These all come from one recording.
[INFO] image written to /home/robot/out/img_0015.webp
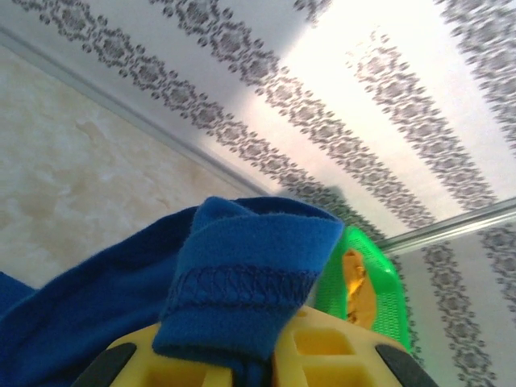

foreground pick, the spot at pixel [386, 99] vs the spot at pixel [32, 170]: spot at pixel [32, 170]
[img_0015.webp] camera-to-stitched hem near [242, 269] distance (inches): 2.4
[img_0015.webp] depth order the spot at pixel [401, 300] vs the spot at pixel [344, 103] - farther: spot at pixel [401, 300]
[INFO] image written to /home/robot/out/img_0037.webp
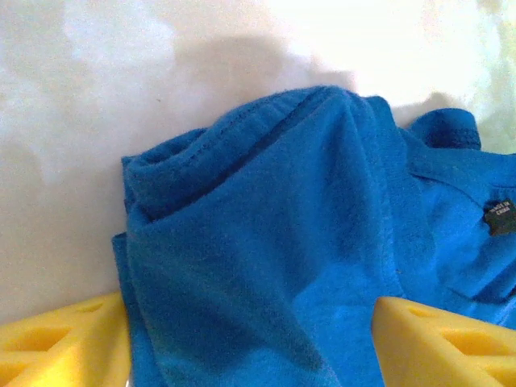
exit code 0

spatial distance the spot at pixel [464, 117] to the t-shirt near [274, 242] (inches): 5.0
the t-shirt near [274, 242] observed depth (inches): 3.3
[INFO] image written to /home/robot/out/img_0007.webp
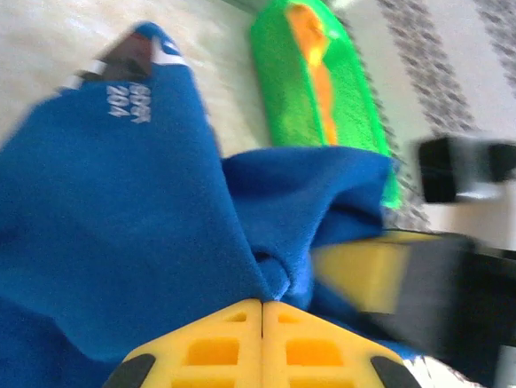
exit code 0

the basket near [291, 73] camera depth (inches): 18.5
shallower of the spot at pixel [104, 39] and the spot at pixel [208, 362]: spot at pixel [208, 362]
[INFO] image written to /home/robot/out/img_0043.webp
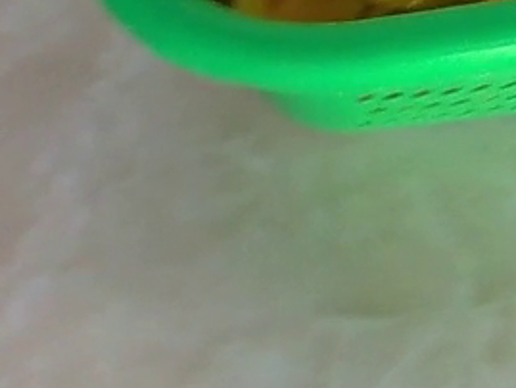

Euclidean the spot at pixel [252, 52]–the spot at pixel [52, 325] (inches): 4.9
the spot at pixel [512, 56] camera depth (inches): 6.2
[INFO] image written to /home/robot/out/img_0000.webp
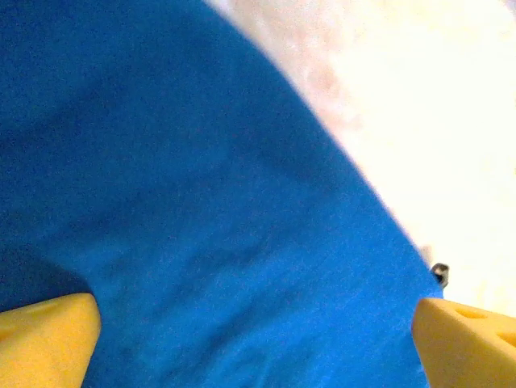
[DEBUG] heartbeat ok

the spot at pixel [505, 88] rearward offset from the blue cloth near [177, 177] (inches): 4.1
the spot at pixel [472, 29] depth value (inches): 7.0
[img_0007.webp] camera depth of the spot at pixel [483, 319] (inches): 6.6
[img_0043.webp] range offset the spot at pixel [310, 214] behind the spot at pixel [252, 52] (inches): 3.3
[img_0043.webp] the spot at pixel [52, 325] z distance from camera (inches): 9.3
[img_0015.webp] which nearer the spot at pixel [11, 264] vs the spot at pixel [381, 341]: spot at pixel [381, 341]
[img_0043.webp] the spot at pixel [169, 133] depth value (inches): 10.2
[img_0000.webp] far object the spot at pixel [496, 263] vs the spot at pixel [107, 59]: spot at pixel [496, 263]
